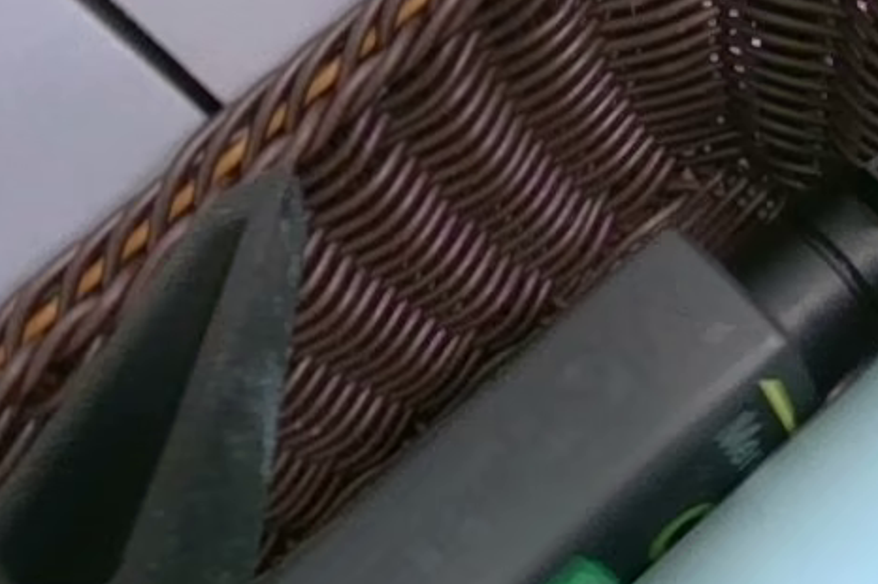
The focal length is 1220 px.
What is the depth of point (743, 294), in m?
0.22
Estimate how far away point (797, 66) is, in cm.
24.5
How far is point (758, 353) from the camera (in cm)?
21.2
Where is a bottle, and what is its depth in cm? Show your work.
Position in the image: (543, 494)
Endpoints: (520, 352), (692, 524)
Size in pixels = sqrt((692 - 520)**2 + (524 - 352)**2) = 243 px
Physical size ~ 4.3 cm
Depth = focal length * physical size / size in pixels = 1220 * 4.3 / 243 = 21.6 cm
